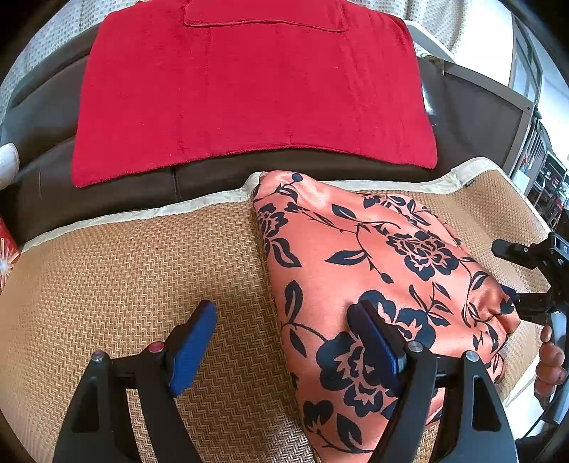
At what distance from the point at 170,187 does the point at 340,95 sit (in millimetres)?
383

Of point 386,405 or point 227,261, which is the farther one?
point 227,261

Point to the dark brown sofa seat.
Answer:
(42, 118)

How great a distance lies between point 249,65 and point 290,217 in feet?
1.117

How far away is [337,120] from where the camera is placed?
37.9cm

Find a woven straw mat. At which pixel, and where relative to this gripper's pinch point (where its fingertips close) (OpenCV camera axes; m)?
(124,270), offset (-0.200, 0.000, 0.092)

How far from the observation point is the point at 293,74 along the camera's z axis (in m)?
0.335

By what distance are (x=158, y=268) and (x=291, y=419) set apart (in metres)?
0.217

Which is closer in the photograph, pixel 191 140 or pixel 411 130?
pixel 191 140

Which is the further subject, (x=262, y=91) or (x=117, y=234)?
(x=262, y=91)

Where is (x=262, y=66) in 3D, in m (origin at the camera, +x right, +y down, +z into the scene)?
(-0.039, -0.339, 0.318)

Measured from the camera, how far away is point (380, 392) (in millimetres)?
96

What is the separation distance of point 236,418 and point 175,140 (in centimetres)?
40.5

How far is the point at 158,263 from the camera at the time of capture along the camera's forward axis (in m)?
0.237

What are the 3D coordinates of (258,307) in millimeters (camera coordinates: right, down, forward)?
(-24, 63, 208)

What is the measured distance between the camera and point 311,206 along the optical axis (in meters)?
0.234

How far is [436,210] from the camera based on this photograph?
1.157ft

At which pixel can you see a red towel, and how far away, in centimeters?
(248,95), 33.1 centimeters

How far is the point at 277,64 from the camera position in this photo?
1.059ft

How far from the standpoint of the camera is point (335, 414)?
0.313 feet
